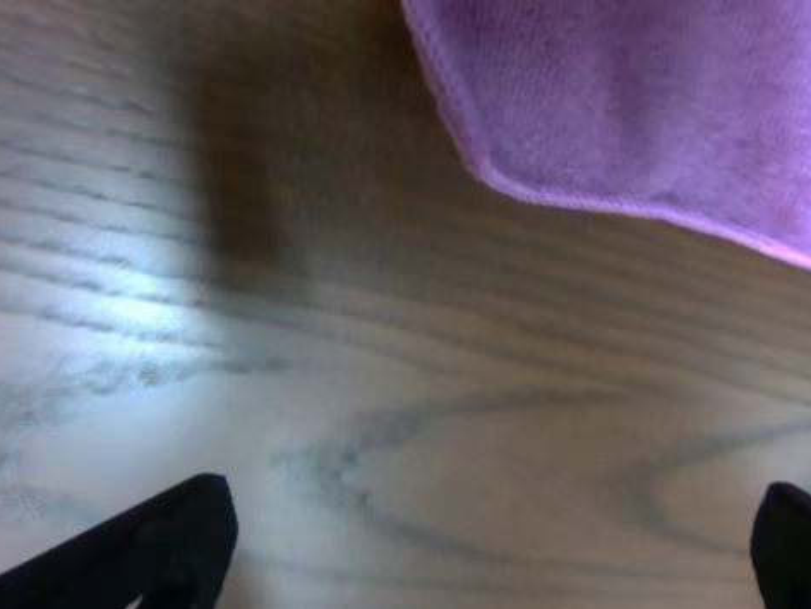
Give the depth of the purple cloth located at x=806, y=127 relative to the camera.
That's 6.2 inches.
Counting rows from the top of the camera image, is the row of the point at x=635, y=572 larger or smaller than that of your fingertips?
The row number is larger for the point at x=635, y=572.
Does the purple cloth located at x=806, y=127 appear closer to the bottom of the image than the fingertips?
No.
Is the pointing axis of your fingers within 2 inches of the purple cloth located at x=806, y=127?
no
